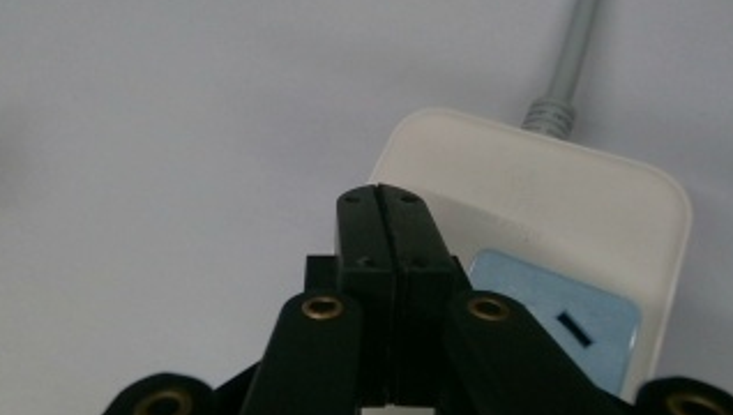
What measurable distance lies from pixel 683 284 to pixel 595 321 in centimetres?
4.5

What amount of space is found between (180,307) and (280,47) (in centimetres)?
10.3

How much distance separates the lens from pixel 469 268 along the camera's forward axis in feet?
0.382

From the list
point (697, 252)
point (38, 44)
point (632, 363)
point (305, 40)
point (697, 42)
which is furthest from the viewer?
point (38, 44)

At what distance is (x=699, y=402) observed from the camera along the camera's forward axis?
2.32 inches

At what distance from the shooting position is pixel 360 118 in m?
0.170

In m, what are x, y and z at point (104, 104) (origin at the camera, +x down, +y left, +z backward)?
(-0.041, 0.105, -0.191)

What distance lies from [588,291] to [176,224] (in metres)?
0.123

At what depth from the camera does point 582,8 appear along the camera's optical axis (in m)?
0.167

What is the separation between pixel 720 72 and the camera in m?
0.158

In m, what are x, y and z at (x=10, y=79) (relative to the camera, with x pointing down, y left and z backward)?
(-0.057, 0.159, -0.207)

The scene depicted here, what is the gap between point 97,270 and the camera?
16.1cm

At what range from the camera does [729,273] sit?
0.135 metres

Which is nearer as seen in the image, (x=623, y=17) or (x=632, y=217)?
(x=632, y=217)

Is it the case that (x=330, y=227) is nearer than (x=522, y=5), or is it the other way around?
(x=330, y=227)

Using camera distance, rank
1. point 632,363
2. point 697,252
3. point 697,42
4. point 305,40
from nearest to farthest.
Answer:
point 632,363
point 697,252
point 697,42
point 305,40

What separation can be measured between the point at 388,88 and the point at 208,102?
0.068 metres

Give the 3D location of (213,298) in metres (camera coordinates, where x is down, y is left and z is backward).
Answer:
(0.028, 0.047, -0.150)

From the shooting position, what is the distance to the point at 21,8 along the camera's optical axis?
22.7 cm

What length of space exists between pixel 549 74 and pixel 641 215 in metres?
0.068

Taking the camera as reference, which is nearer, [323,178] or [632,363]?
[632,363]

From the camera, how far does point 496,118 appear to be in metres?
0.162

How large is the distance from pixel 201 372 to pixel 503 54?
139 millimetres
